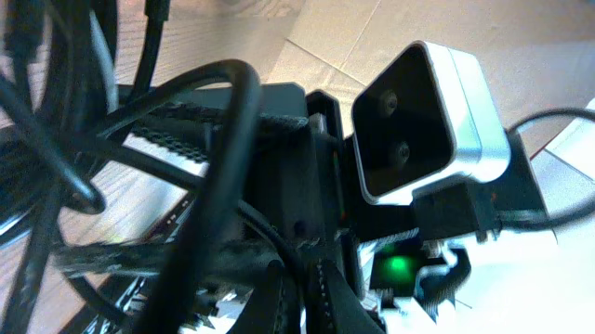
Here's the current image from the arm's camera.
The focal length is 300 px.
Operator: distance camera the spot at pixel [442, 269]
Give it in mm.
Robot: About 199 millimetres from the camera.
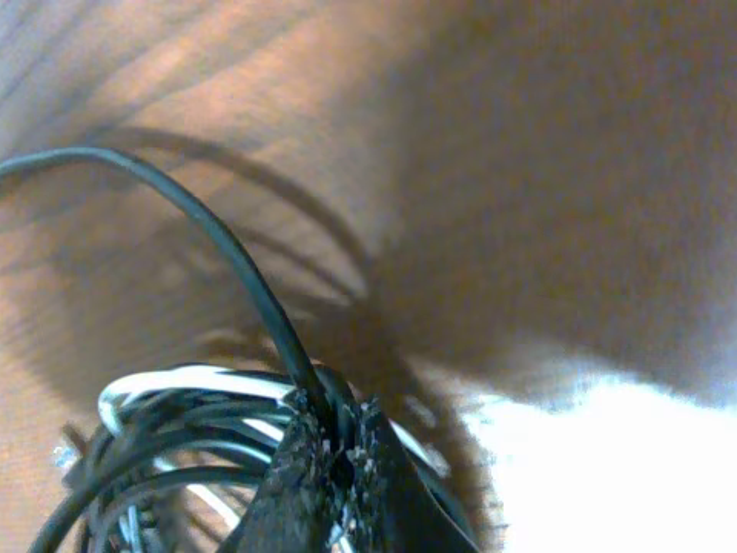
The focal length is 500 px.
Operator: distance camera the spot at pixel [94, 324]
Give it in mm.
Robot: About 159 millimetres from the camera.
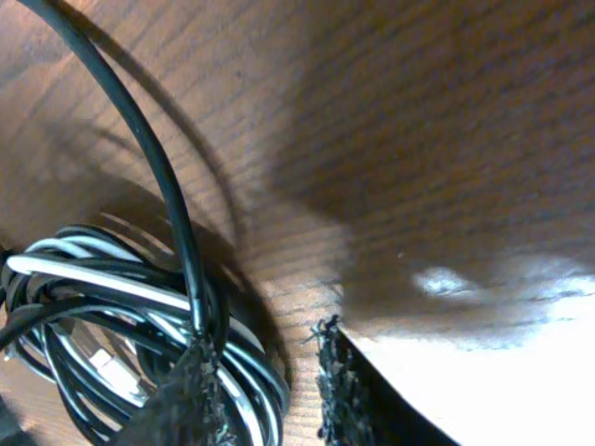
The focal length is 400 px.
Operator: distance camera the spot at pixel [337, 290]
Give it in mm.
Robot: About 97 millimetres from the camera.
